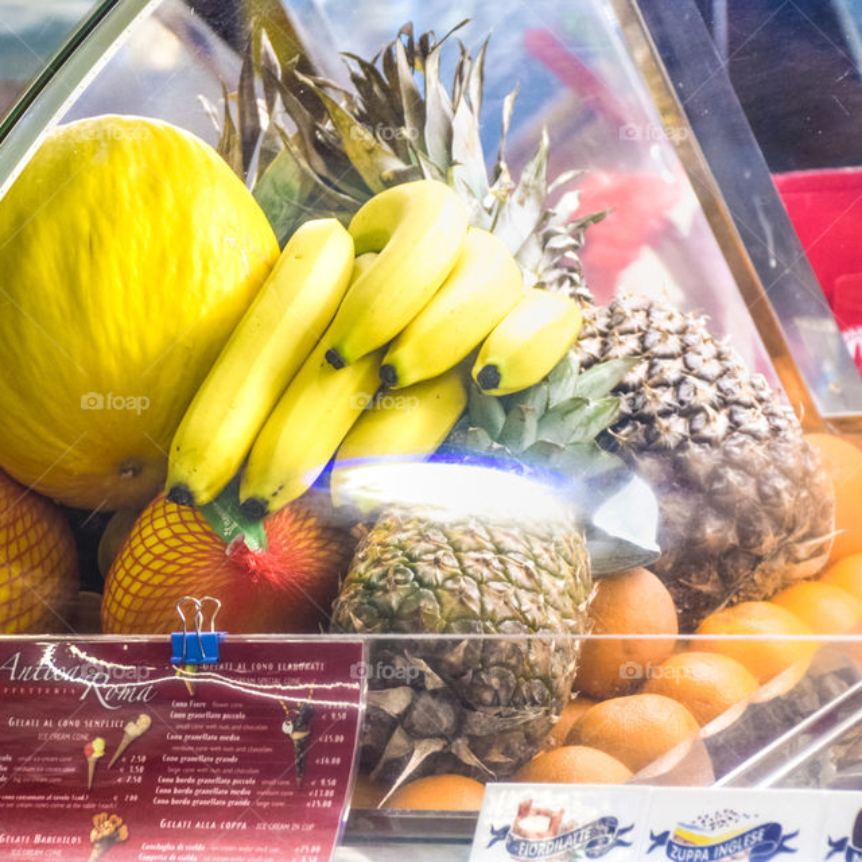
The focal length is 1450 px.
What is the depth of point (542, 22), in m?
0.679
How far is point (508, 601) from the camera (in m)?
0.644
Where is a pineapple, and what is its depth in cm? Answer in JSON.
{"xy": [678, 375], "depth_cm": 68.2}
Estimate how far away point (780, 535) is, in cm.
67.4
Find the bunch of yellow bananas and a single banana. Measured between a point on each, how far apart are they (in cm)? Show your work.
Bunch of yellow bananas: pixel (364, 346), depth ≈ 65.9 cm
Single banana: pixel (260, 361), depth ≈ 66.3 cm
Difference in the image plane ≈ 4.8 cm
Depth difference = 66.3 − 65.9 = 0.4 cm
Total distance = √(difference in the image plane² + depth difference²) = √(4.8² + 0.4²) = 4.8 cm
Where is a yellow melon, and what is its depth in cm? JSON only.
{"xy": [100, 305], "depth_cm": 66.0}
